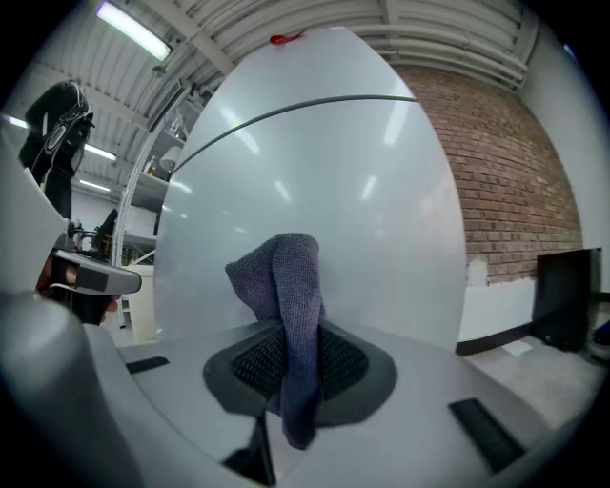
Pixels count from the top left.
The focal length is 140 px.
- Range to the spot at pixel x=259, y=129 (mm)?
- 176 millimetres, roughly.
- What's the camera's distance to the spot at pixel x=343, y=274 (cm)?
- Estimated at 13.2 centimetres.
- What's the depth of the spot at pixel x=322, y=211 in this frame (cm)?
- Maybe 14.3 centimetres.
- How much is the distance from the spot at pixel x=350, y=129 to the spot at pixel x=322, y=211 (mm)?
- Estimated: 108 millimetres.
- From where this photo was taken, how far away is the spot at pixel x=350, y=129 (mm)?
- Somewhere near 137 millimetres.
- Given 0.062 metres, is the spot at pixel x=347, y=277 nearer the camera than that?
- No
